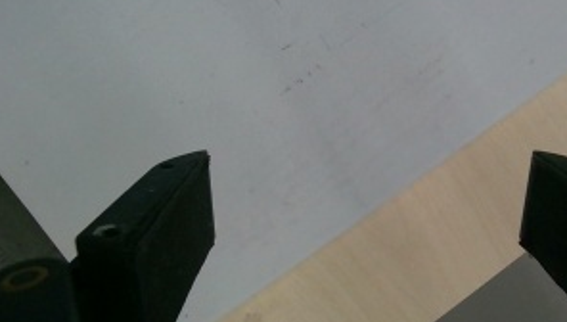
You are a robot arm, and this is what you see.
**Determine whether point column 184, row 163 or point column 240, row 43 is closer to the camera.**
point column 184, row 163

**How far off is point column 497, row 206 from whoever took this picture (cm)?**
34.4 cm

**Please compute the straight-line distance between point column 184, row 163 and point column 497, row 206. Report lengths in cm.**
32.6 cm

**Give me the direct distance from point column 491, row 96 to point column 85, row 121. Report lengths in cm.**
31.3 cm

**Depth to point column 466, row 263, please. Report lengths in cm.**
34.6 cm

